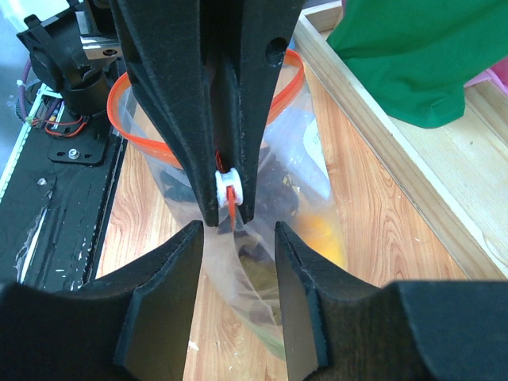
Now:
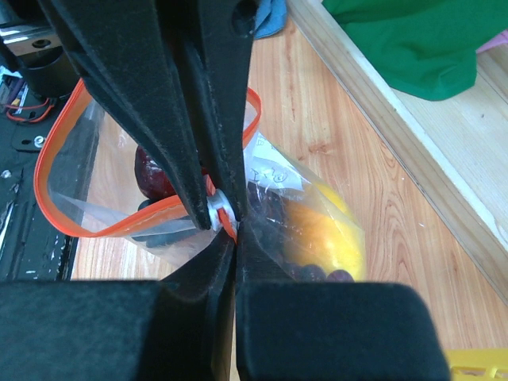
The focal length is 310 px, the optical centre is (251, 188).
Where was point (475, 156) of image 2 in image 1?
[465, 179]
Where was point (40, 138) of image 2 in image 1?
[74, 151]
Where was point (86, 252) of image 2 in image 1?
[111, 254]
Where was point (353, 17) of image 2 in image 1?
[354, 53]
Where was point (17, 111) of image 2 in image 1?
[54, 126]
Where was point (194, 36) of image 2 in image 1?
moved
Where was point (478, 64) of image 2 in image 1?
[466, 97]
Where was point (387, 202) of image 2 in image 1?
[385, 218]
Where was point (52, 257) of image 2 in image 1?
[80, 258]
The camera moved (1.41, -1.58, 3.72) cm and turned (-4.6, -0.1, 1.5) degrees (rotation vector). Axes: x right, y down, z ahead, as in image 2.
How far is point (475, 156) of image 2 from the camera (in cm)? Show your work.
Same point in image 1: (465, 179)
Lens distortion: small
With the camera's turn undone = (465, 179) rotated by (4.6, 0.1, -1.5) degrees = (467, 148)
Parallax in x = 467 - 475 = -8 px, too small to triangulate
Depth by eye ~ 42.6 cm
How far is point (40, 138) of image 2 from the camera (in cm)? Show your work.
Same point in image 1: (74, 151)
Lens distortion: small
With the camera's turn undone = (74, 151) rotated by (4.6, 0.1, -1.5) degrees = (71, 130)
Parallax in x = 71 - 40 = 31 px
Pixels from centre = 71 - 251 = -180 px
Depth = (focal length * move right - pixels from centre * move ahead) / parallax = (310 * 1.41 - (-180) * 3.72) / 31 = (437.1 - (-669.6)) / 31 = 1106.7 / 31 = 35.7 cm
